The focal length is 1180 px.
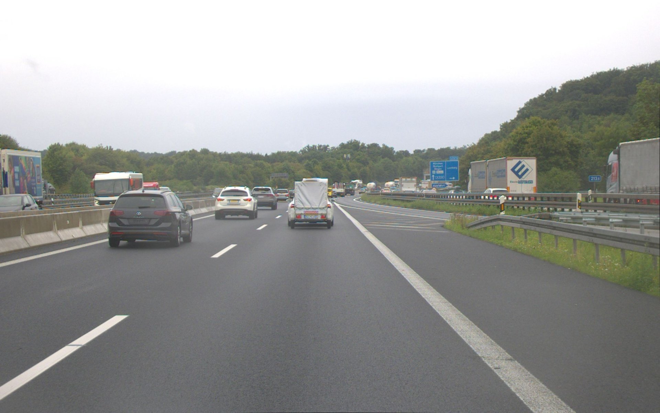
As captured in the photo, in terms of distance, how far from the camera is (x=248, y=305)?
15135 mm

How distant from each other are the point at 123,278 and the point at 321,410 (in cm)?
1173

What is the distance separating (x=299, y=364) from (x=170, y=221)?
19089 millimetres

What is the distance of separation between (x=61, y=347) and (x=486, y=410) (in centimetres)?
497

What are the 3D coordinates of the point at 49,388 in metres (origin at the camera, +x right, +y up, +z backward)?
(-2.11, -1.40, -8.92)

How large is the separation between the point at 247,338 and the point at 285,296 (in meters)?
4.52

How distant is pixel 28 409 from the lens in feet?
26.4

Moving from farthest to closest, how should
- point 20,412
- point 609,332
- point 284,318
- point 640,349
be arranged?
point 284,318 > point 609,332 > point 640,349 > point 20,412

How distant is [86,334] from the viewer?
12.2 m

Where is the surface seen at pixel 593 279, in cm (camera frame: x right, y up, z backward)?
(450, -129, -1994)

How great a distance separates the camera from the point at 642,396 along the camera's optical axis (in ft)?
29.0

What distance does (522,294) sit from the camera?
1736 cm

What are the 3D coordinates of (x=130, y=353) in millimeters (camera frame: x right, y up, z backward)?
(-1814, -1387, -10855)

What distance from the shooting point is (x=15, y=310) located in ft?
48.4

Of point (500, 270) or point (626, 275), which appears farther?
point (500, 270)

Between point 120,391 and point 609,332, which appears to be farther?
point 609,332

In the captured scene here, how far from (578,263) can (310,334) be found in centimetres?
1233

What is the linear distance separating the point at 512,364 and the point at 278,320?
156 inches

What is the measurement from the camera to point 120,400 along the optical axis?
28.0 feet

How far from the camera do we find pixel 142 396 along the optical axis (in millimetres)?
8733

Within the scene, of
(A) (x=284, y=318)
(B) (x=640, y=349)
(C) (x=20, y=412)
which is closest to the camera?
(C) (x=20, y=412)

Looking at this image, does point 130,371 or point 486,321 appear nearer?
point 130,371

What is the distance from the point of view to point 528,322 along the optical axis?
13.6 meters
